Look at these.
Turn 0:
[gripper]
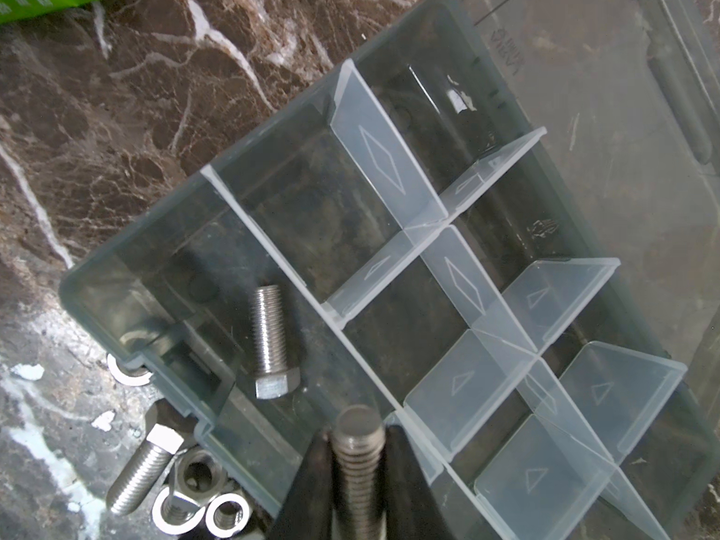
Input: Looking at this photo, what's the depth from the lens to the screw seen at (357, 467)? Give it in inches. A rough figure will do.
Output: About 3 in.
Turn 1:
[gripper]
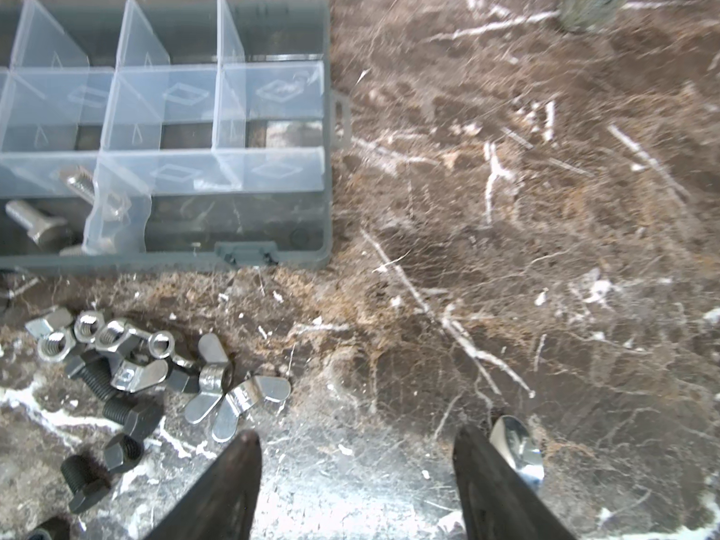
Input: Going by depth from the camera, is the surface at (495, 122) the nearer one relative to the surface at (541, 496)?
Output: No.
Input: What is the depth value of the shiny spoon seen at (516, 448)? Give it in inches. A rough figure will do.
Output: About 8 in.
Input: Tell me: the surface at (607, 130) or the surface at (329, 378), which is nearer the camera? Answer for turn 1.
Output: The surface at (329, 378).
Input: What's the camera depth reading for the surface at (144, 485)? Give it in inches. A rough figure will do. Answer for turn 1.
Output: About 8 in.
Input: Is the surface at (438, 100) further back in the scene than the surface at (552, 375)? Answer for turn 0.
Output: Yes.
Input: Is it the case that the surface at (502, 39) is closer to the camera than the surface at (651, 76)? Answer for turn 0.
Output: Yes.
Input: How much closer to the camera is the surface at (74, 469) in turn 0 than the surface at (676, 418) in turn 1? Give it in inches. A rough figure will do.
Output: 3 in.
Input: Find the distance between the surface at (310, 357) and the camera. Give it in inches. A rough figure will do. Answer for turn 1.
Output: About 9 in.
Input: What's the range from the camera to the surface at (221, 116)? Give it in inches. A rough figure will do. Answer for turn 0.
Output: About 6 in.
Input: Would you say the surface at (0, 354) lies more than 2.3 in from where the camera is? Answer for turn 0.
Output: Yes.
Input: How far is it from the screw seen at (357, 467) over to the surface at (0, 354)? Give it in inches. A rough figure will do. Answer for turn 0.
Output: About 7 in.
